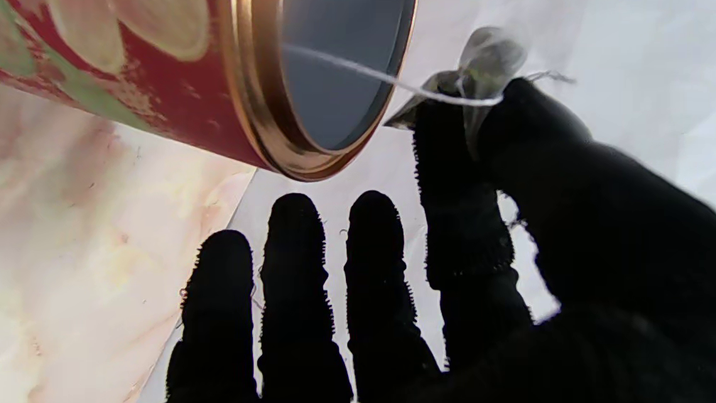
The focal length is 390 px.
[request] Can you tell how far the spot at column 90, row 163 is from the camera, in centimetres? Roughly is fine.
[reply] 23cm
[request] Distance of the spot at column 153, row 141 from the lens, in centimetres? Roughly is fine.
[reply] 27cm
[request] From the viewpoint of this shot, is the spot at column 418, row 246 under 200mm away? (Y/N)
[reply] N
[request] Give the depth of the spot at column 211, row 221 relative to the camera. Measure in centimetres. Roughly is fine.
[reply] 34cm
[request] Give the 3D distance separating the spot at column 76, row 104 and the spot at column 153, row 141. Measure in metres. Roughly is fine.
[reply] 0.17m
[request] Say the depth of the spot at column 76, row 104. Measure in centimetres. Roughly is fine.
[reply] 11cm
